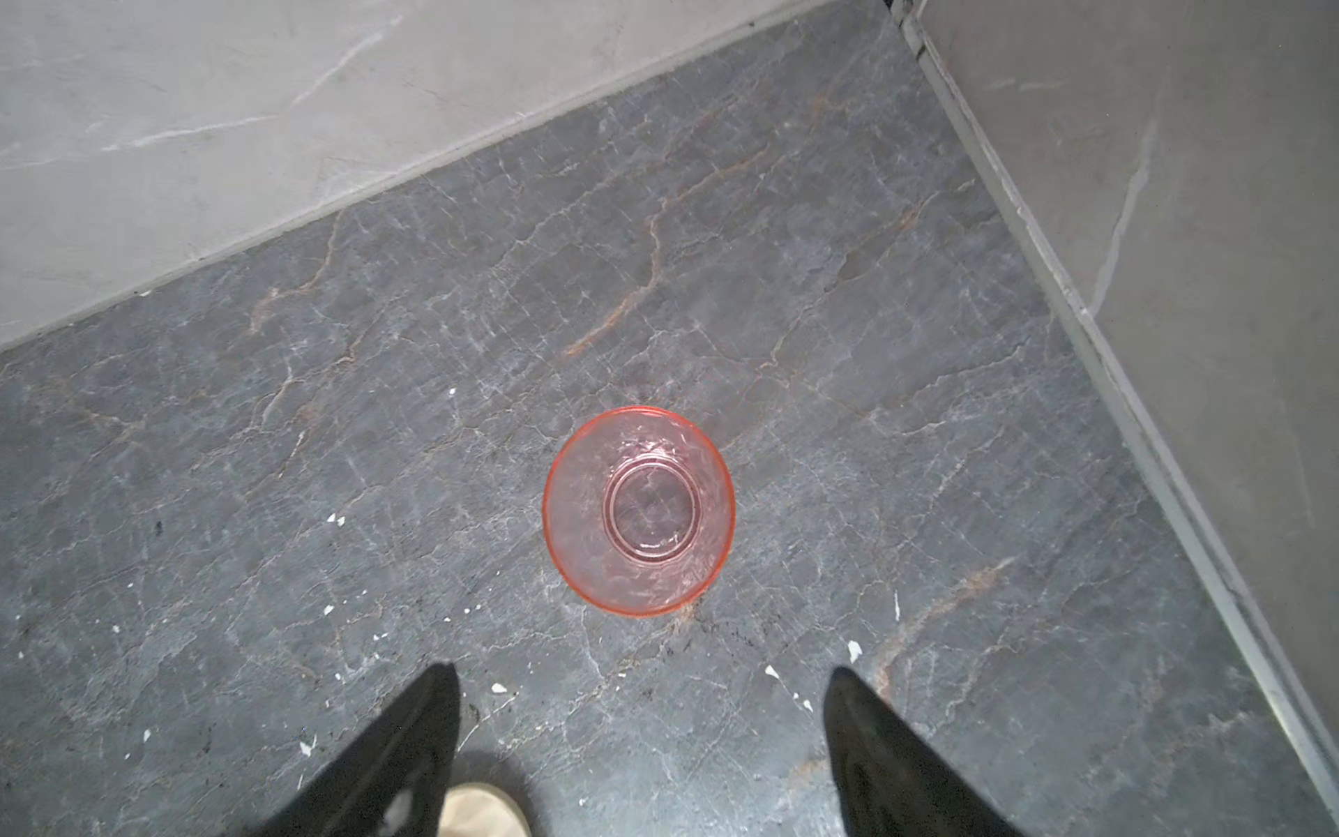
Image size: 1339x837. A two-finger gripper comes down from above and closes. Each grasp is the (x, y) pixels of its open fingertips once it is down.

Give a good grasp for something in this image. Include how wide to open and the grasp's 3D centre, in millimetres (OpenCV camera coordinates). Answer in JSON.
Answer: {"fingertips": [[630, 628], [642, 530]], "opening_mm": 42, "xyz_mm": [-4, 71, 225]}

